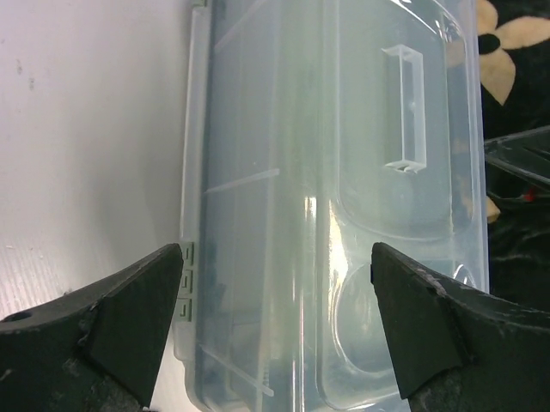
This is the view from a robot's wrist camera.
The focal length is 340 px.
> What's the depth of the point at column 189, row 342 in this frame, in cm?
23.5
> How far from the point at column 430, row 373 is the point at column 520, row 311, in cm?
3.0
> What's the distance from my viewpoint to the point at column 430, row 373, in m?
0.090
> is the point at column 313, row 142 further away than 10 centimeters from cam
Yes.
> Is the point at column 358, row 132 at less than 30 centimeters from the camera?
Yes.
